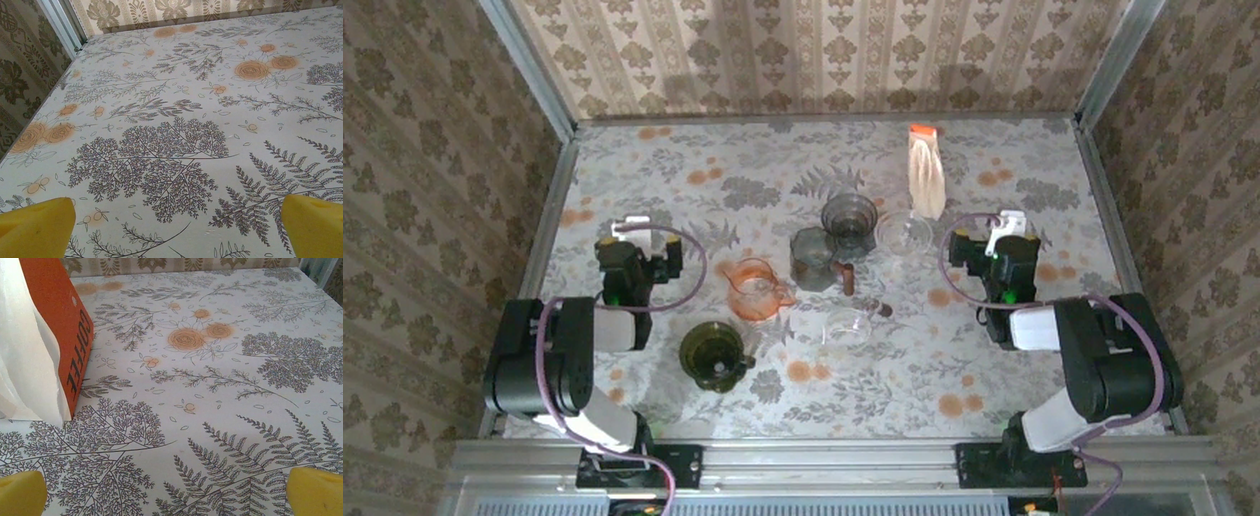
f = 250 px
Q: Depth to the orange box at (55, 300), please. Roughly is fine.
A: about 184 mm
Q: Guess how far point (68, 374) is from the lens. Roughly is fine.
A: about 186 mm
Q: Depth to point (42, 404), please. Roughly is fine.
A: about 177 mm
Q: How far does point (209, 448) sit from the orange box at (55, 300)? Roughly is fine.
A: about 162 mm
